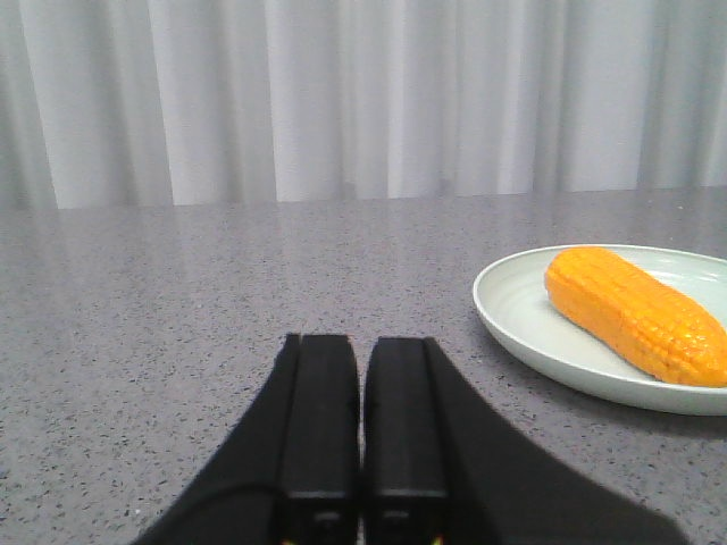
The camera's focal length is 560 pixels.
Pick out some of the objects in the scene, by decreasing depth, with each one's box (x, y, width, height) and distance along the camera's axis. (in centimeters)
1. white curtain: [0, 0, 727, 208]; 69.7 cm
2. white plate: [473, 244, 254, 172]; 38.4 cm
3. yellow corn cob: [545, 246, 182, 141]; 28.3 cm

